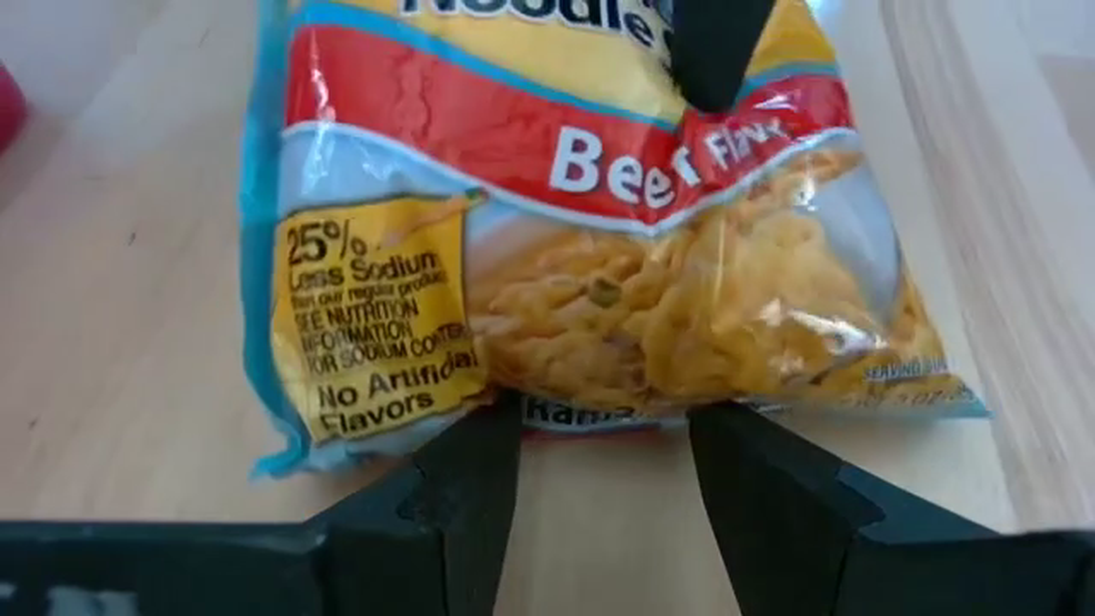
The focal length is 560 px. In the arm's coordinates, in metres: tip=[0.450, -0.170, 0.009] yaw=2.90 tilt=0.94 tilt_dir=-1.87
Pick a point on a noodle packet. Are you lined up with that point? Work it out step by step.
Noodle packet: at (594, 247)
Going straight down, the gripper lands at: (603, 410)
Error right in the picture ≈ -0.006 m
Error up in the picture ≈ 0.013 m
Picture right, in the arm's axes = (cos(yaw), sin(yaw)) = (cos(2.90), sin(2.90)) = (-0.971, 0.239)
Picture up, in the arm's axes = (-sin(yaw), cos(yaw)) = (-0.239, -0.971)
Move = error right * picture right + error up * picture up = -0.006 * (-0.971, 0.239) + 0.013 * (-0.239, -0.971) = (0.003, -0.014) m
Target = tip + move = (0.450, -0.170) + (0.003, -0.014) = (0.453, -0.184) m
Distance to move = sqrt(0.003^2 + (-0.014)^2) = 0.014 m
Lined up (within 0.02 m)? 0.014 < 0.02, so yes
